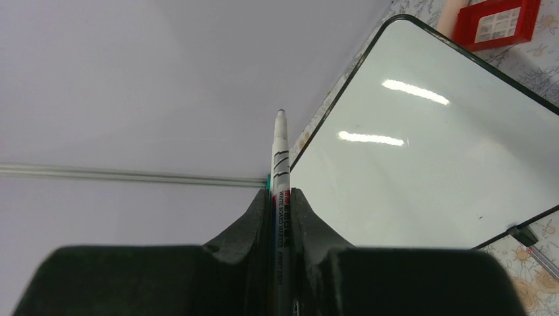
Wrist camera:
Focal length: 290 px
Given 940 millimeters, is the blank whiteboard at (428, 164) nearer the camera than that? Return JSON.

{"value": true}

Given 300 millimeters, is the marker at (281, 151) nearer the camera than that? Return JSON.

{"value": true}

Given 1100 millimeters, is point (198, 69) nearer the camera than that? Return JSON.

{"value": true}

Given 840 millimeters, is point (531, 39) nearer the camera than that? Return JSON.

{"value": true}

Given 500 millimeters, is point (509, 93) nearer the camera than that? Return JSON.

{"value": true}

